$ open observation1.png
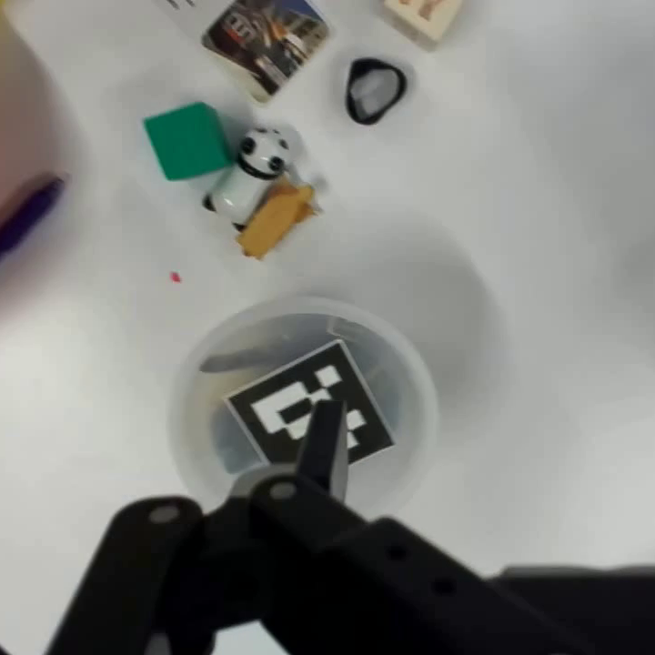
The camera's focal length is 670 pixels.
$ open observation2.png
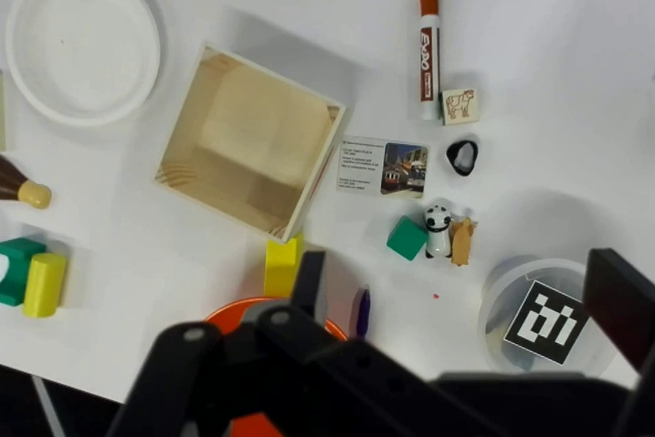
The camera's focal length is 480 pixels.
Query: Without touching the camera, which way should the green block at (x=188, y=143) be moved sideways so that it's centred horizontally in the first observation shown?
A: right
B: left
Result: A: right
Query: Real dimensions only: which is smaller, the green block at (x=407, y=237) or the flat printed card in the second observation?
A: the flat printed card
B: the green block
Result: B: the green block
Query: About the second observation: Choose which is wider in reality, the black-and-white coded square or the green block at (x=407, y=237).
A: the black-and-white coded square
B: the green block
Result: A: the black-and-white coded square
